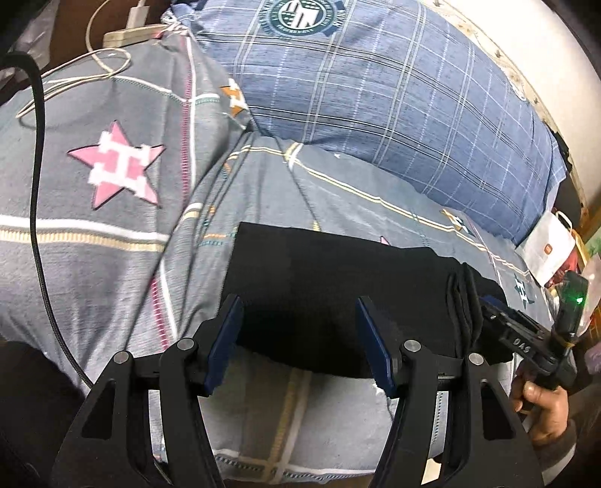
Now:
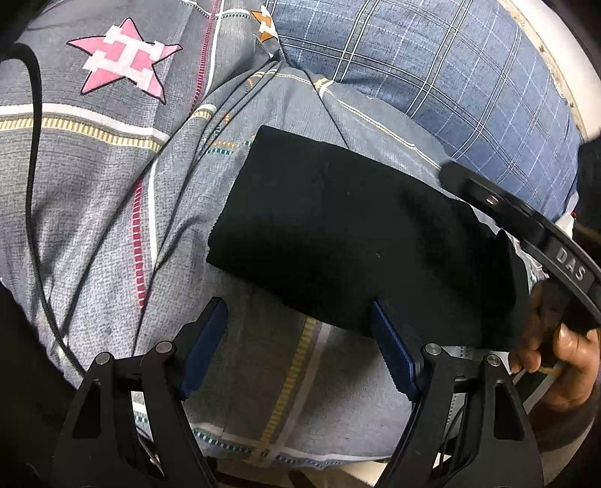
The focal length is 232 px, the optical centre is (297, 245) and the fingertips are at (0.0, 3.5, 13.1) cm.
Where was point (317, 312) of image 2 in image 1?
[305, 362]
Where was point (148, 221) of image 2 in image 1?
[167, 310]
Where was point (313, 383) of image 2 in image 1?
[303, 415]
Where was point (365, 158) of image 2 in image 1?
[329, 234]
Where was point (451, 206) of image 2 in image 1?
[409, 255]
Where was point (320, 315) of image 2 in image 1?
[308, 364]
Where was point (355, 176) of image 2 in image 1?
[322, 248]
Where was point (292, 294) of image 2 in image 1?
[283, 350]
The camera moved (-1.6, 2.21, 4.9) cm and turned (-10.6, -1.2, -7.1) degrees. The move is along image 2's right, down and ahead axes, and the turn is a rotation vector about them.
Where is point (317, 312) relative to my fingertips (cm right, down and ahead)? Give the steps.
Match in image 1: (305, 362)
Lens distortion: too large to triangulate
Depth ~ 12.2 cm
Right of the camera ~ 1.1 cm
Down from the camera ~ 3.7 cm
From the fingertips = (right, down, depth) - fingertips = (1.1, 3.7, 12.2) - (0.0, 3.5, 13.1) = (1.1, 0.2, -0.9) cm
Would closing now pinch that exact spot? yes
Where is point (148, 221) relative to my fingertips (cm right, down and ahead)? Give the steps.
Match in image 1: (167, 310)
Lens distortion: too large to triangulate
Depth ~ 11.2 cm
Right of the camera ~ -8.4 cm
Down from the camera ~ -1.4 cm
From the fingertips = (right, down, depth) - fingertips = (-8.4, -1.4, 11.2) - (0.0, 3.5, 13.1) = (-8.4, -4.9, -1.9) cm
Would closing now pinch that exact spot? no
